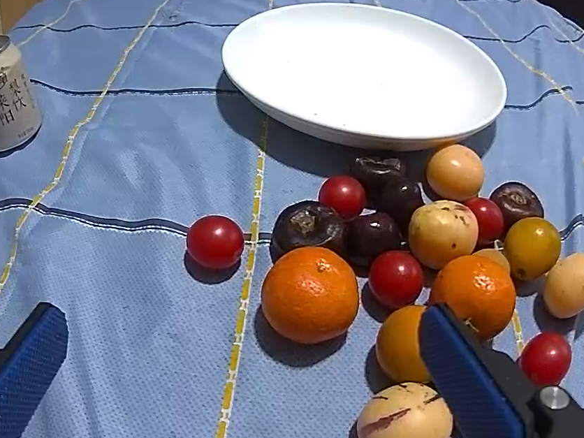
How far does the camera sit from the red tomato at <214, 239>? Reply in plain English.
Close to 9.0 inches.
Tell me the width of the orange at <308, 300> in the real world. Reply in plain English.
Roughly 1.8 inches.
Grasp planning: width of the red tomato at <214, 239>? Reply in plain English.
My estimate is 1.2 inches.
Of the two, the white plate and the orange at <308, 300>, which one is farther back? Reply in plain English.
It's the white plate.
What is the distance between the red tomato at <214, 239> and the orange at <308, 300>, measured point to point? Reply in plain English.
2.6 inches
